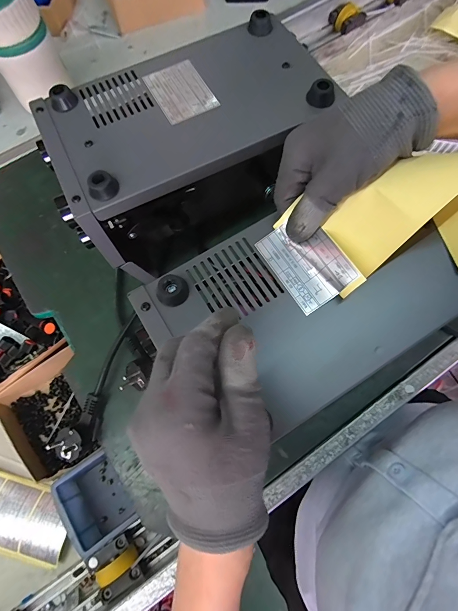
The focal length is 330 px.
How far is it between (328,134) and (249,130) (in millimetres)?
211

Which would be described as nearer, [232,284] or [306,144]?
[306,144]

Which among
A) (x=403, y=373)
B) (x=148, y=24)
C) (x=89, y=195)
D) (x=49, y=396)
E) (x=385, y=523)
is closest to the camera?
(x=385, y=523)

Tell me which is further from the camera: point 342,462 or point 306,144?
point 342,462

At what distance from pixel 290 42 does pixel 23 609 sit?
710mm

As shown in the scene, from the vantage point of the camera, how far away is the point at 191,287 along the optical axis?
26.6 cm

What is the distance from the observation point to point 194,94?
1.058 ft

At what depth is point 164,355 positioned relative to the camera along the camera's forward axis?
18.9 cm

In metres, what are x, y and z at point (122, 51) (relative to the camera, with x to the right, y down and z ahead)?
(-0.199, -0.475, 0.619)

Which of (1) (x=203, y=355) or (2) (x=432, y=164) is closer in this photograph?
(1) (x=203, y=355)

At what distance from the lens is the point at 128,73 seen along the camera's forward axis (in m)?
0.338

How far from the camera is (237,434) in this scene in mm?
169

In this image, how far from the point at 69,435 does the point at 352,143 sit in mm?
386

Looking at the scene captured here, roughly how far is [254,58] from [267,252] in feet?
0.821

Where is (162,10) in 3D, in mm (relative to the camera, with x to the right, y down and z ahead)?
(-125, -555, 622)

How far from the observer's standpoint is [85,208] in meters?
0.278

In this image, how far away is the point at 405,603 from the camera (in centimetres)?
19.2

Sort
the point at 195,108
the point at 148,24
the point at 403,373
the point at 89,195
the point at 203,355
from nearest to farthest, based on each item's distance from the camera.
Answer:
the point at 203,355 → the point at 89,195 → the point at 195,108 → the point at 403,373 → the point at 148,24

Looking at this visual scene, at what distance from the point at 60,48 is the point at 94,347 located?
59.9cm

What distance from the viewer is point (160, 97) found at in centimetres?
32.3

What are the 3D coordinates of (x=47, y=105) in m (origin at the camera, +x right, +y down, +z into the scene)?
(-0.178, -0.195, 0.324)

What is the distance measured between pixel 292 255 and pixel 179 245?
0.229 meters

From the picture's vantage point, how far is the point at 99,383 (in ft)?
1.295
